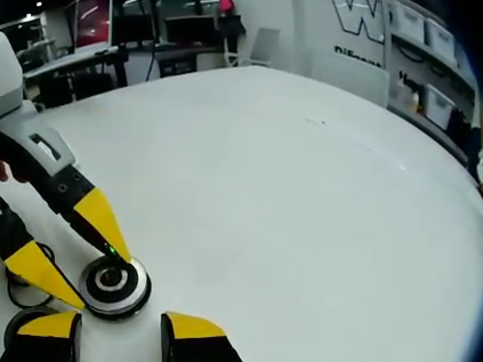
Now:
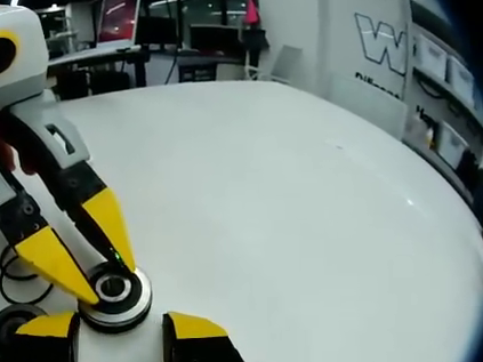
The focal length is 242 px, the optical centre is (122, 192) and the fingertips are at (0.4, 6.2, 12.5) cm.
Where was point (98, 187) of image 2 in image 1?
[87, 189]
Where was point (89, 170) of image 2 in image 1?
[76, 174]
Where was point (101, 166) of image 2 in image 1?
[86, 168]
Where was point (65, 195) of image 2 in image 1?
[57, 200]
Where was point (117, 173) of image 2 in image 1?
[106, 173]
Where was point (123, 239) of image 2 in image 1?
[117, 234]
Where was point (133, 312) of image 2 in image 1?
[132, 299]
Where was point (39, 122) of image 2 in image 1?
[23, 134]
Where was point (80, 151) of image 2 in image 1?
[66, 156]
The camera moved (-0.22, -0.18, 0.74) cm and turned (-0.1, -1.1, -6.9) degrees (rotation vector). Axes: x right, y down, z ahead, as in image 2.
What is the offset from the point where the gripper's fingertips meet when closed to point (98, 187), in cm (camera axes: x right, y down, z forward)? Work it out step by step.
Same point in image 1: (87, 189)
Lens distortion: small
Without the rotation = (87, 189) rotated by (0.1, 1.1, 6.9) degrees = (92, 185)
Disparity in x = 92 - 98 = -6 px, too small to triangulate
Depth by eye ≈ 13.5 cm
Right of the camera = (x - centre x) * depth / focal length = (98 - 122) * 13.5 / 242 = -1.3 cm
Down from the camera = (y - centre y) * depth / focal length = (187 - 192) * 13.5 / 242 = -0.3 cm
From the fingertips = (right, down, depth) - fingertips = (-1.3, -0.3, 13.5) - (0.4, 6.2, 12.5) = (-1.7, -6.5, 1.0) cm
If I closed now, would that point be between the fingertips? no
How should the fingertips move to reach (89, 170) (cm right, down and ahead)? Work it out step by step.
Same point in image 1: (76, 174)
Lens distortion: small
Without the rotation = (76, 174) rotated by (0.1, 1.1, 6.9) degrees = (83, 169)
Disparity in x = 83 - 89 = -6 px, too small to triangulate
Depth by eye ≈ 13.7 cm
Right of the camera = (x - centre x) * depth / focal length = (89 - 122) * 13.7 / 242 = -1.9 cm
Down from the camera = (y - centre y) * depth / focal length = (170 - 192) * 13.7 / 242 = -1.2 cm
From the fingertips = (right, down, depth) - fingertips = (-1.9, -1.2, 13.7) - (0.4, 6.2, 12.5) = (-2.3, -7.4, 1.2) cm
If I closed now, would that point be between the fingertips? no
